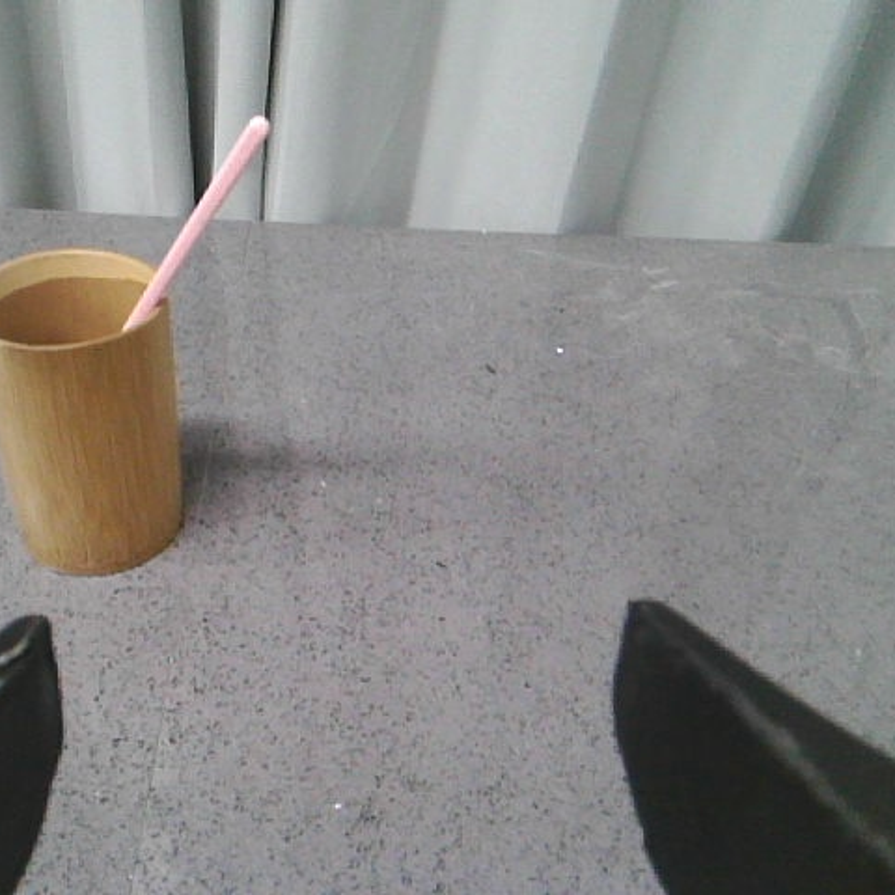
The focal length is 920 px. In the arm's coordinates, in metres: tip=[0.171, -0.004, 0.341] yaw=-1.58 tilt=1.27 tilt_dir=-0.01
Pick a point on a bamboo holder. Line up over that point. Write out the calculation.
Bamboo holder: at (77, 392)
Spot straight below the gripper: below the picture
Error right in the picture ≈ -0.107 m
Error up in the picture ≈ 0.219 m
Picture right, in the arm's axes = (cos(yaw), sin(yaw)) = (cos(-1.58), sin(-1.58)) = (-0.009, -1.000)
Picture up, in the arm's axes = (-sin(yaw), cos(yaw)) = (1.000, -0.009)
Move = error right × picture right + error up × picture up = -0.107 × (-0.009, -1.000) + 0.219 × (1.000, -0.009) = (0.220, 0.105) m
Target = tip + move = (0.171, -0.004) + (0.220, 0.105) = (0.391, 0.101) m
Length of the move = √(0.220² + 0.105²) = 0.244 m
Lined up already (within 0.02 m)? 0.244 ≥ 0.02, so no
